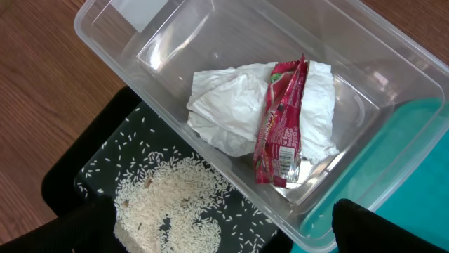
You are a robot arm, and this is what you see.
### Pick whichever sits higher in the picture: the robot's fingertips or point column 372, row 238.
In the picture, the robot's fingertips appear higher than point column 372, row 238.

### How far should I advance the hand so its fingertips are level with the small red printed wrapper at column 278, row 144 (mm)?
Around 137 mm to go.

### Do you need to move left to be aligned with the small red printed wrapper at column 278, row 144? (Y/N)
N

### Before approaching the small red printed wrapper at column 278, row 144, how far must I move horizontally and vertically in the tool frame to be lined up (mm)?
It's 56 mm right and 49 mm down.

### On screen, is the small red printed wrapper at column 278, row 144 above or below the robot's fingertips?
In the picture, the small red printed wrapper at column 278, row 144 is above the robot's fingertips.

